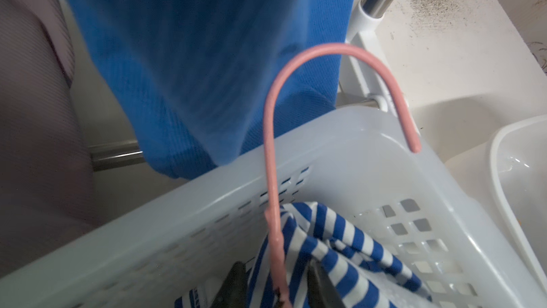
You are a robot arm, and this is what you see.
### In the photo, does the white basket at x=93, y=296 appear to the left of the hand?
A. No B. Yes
B

